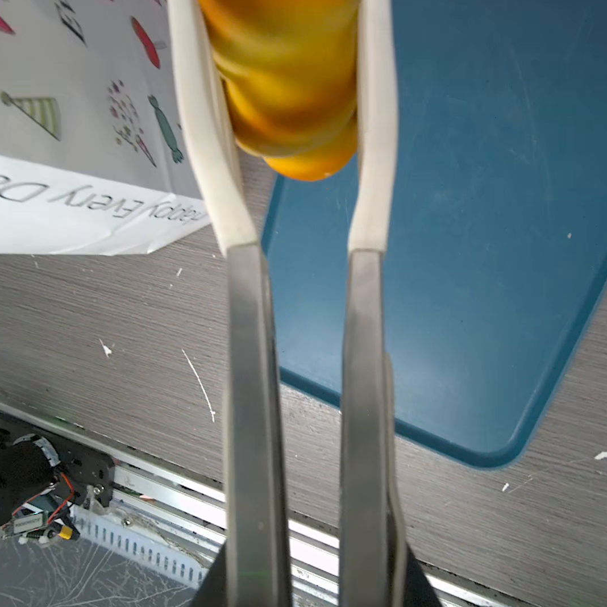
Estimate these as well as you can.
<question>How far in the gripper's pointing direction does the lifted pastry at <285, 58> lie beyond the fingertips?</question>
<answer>0.041 m</answer>
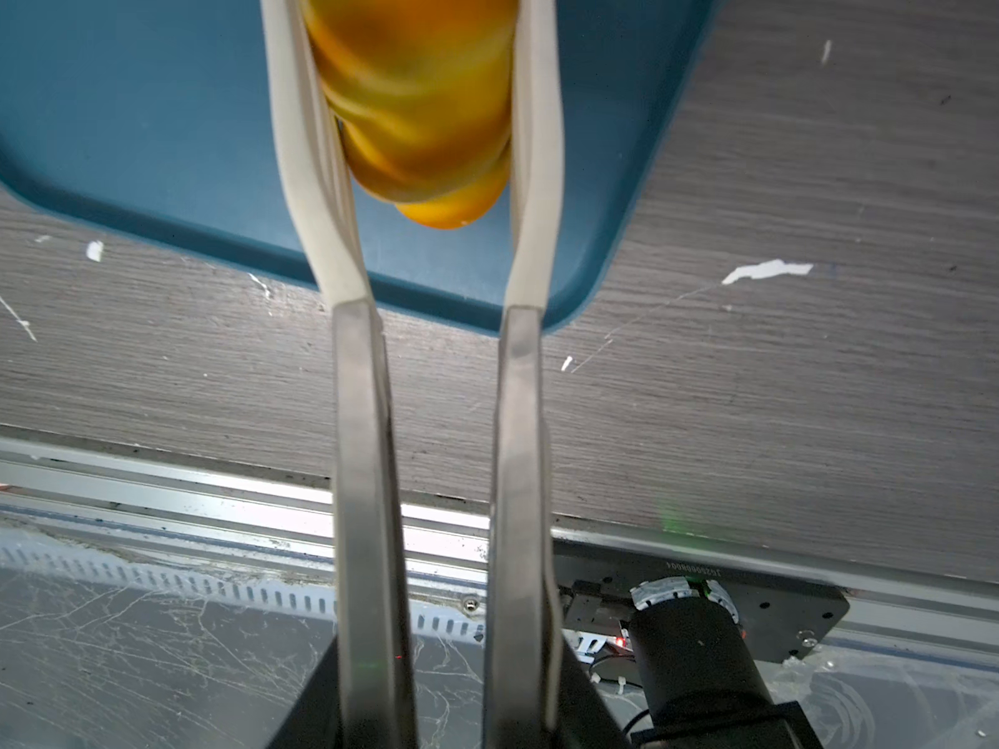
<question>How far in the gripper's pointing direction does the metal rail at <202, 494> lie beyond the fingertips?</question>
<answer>0.155 m</answer>
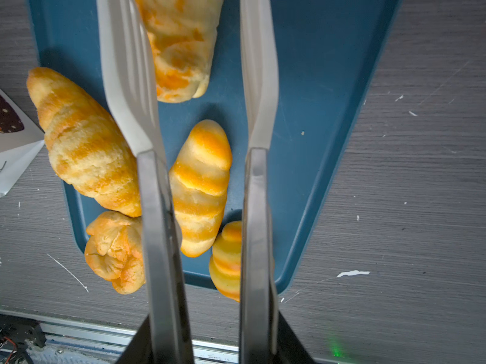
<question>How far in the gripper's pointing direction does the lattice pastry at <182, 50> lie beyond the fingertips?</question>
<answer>0.085 m</answer>
